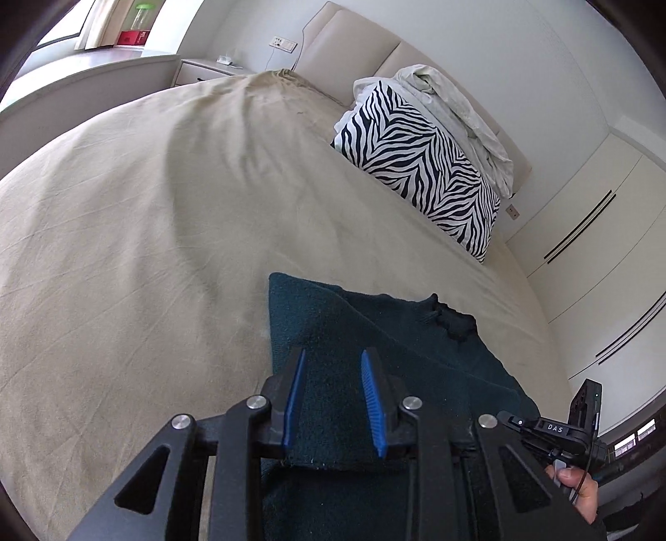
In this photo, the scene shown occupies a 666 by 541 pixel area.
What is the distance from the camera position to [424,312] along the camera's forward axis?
0.315m

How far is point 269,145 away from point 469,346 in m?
0.460

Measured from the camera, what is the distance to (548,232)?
1677 millimetres

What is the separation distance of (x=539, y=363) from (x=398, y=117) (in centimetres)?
81.3

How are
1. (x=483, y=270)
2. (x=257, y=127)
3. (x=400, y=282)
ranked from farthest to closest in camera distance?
(x=483, y=270) → (x=257, y=127) → (x=400, y=282)

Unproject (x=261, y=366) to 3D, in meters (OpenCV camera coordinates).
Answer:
(-0.050, 0.054, 0.166)

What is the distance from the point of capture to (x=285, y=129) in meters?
0.471

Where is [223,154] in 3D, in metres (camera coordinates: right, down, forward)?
(-0.151, -0.184, 0.293)

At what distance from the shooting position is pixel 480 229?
0.699m

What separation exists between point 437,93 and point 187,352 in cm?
95.5

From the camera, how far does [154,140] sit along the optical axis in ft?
0.726

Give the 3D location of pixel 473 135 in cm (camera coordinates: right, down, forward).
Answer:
(50.6, -55.3, 69.7)

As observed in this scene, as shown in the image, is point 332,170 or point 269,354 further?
point 332,170

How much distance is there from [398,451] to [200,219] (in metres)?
0.231

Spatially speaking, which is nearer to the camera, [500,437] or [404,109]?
[500,437]

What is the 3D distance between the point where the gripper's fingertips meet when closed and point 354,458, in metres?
0.087

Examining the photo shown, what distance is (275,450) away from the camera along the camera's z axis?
6.2cm

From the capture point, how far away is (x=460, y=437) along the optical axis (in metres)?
0.061

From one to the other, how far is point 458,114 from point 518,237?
1934 mm

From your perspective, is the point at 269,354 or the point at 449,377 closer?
the point at 269,354

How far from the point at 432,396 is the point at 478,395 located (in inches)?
3.89

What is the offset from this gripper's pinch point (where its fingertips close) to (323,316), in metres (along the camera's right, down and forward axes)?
(-0.008, -0.012, 0.076)

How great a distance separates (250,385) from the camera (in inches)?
6.01

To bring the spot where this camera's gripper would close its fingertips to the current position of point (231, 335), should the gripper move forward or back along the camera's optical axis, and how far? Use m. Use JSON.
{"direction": "forward", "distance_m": 0.035}

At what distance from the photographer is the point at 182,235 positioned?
185 millimetres

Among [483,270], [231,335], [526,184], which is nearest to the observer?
[231,335]

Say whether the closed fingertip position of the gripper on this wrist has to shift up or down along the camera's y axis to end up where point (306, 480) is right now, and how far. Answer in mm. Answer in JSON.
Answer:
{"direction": "down", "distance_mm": 88}
